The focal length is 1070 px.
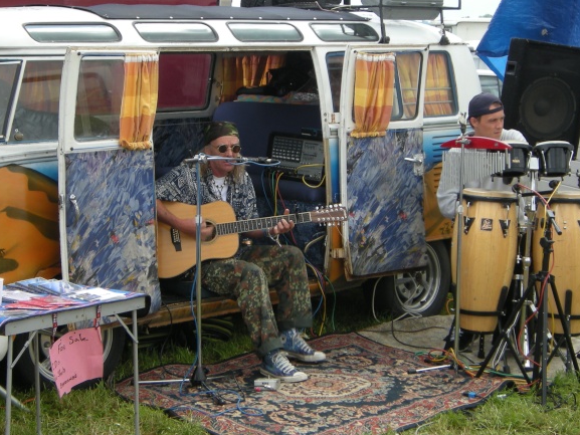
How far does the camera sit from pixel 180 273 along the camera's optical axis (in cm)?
620

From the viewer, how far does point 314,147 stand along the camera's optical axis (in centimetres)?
736

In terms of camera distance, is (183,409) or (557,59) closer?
(183,409)

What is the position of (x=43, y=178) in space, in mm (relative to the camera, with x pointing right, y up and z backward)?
(-1277, 203, -5490)

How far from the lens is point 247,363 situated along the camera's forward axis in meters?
6.40

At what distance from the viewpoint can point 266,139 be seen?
25.2 feet

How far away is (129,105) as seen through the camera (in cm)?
563

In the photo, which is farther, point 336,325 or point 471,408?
point 336,325

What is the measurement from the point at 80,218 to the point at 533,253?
8.75 ft

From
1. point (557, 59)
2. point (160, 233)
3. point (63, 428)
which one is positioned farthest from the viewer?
point (557, 59)

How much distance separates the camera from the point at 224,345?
671 cm

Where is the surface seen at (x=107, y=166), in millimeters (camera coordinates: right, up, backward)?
(-958, 268, -5556)

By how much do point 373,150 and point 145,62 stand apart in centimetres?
182

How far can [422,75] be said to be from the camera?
7.30 metres

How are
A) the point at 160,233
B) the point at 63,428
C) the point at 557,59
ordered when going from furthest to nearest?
the point at 557,59, the point at 160,233, the point at 63,428

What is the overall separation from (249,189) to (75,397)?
177cm

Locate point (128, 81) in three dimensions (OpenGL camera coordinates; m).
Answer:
(-0.86, 0.72, -5.61)

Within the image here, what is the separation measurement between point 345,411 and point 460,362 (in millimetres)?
1044

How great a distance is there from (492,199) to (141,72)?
7.01 ft

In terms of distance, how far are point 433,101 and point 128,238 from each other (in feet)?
8.99

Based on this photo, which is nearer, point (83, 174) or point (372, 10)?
point (83, 174)

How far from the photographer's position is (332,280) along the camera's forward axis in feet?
23.0

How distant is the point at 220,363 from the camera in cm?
636
